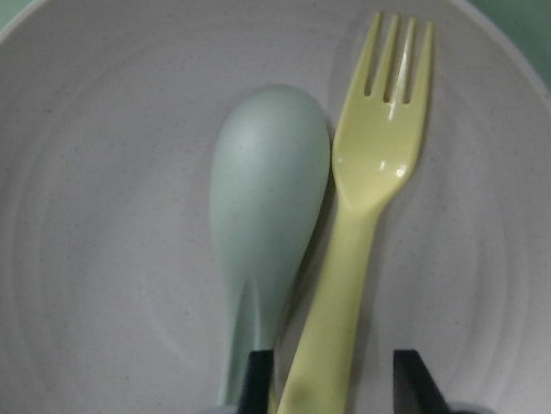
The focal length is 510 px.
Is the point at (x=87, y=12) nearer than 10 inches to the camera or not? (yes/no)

yes

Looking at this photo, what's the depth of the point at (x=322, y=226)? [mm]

about 162 millimetres

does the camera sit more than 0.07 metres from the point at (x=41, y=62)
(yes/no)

yes

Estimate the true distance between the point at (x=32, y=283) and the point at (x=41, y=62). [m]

about 0.073 metres

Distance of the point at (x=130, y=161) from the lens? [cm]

about 17.0 centimetres

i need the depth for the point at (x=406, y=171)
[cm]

about 15.3 centimetres

